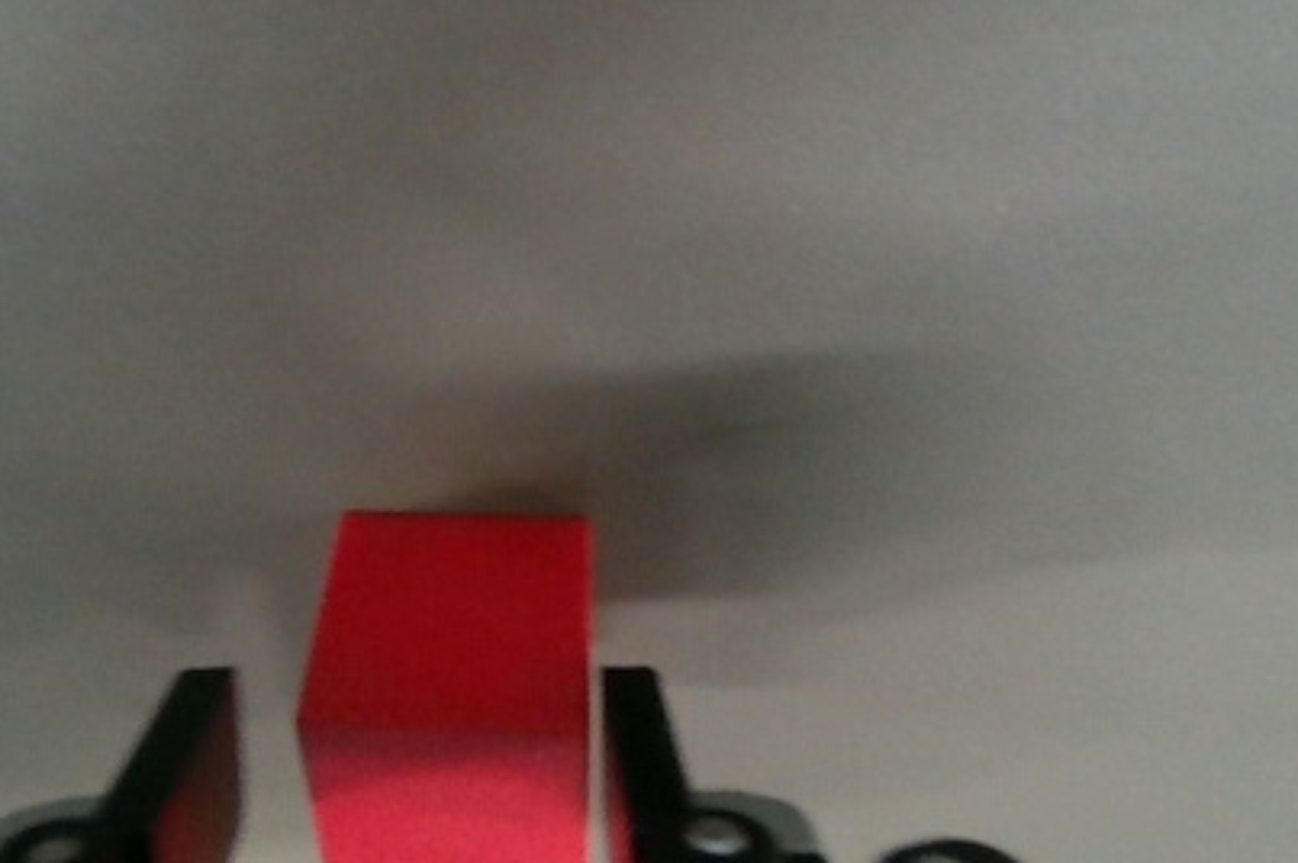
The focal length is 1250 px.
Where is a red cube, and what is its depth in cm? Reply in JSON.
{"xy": [449, 687], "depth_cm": 14.0}
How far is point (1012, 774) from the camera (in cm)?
19.3
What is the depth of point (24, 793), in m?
0.213
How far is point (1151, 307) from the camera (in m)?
0.144
